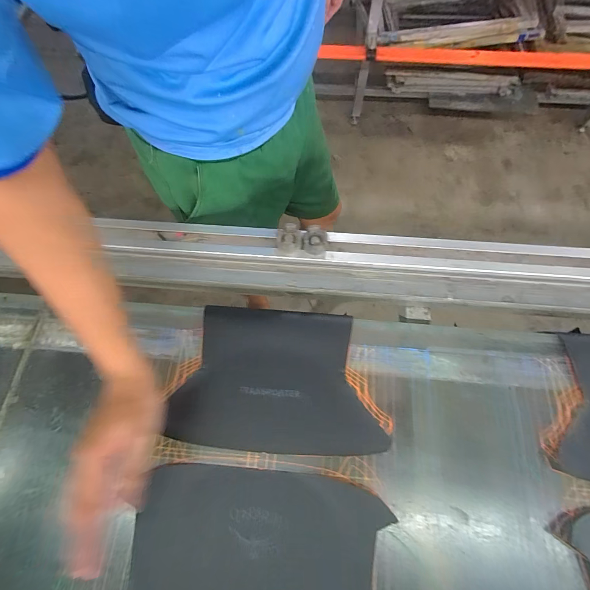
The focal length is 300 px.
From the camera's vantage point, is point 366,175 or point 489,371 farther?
point 366,175

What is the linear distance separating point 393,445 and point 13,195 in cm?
48.0

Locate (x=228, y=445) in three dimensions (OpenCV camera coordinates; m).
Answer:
(-0.086, 0.193, 0.384)

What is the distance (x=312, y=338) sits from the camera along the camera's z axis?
427 mm

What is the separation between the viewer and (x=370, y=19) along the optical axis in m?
1.10

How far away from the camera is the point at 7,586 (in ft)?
1.10

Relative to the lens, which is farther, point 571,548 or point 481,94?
point 481,94

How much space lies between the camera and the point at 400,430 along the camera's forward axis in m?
0.39

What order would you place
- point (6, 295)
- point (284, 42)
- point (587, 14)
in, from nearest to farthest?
1. point (284, 42)
2. point (6, 295)
3. point (587, 14)

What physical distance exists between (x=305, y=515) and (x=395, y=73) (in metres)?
1.64

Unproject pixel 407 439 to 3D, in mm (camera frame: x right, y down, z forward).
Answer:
(144, 184, 383)

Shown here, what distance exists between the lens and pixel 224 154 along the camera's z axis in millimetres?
414

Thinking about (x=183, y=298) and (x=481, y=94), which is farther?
(x=481, y=94)

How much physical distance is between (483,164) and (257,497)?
5.552ft

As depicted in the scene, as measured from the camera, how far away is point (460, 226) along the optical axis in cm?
140.3

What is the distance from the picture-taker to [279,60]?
300 mm

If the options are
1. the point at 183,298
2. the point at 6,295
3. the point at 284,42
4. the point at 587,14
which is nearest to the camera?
the point at 284,42

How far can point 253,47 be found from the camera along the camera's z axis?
274mm

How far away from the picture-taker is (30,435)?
38.8 centimetres

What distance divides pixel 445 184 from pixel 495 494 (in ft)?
4.66

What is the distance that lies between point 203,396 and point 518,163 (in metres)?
1.77

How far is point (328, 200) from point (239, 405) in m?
0.51

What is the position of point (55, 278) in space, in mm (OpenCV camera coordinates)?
(-233, -16, 291)
